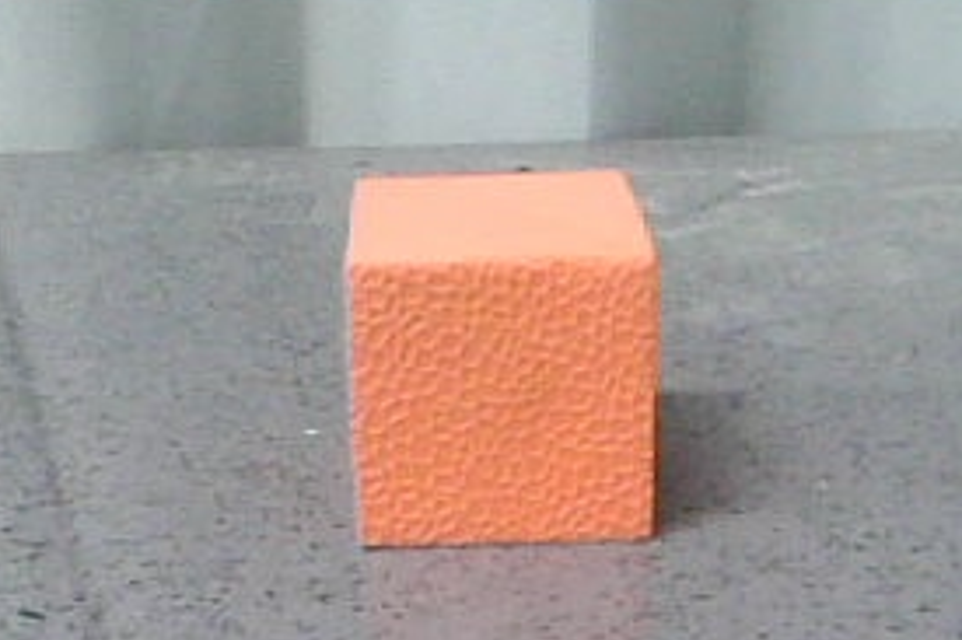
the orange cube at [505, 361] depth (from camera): 33.0 cm
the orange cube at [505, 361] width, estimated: 5.9 cm
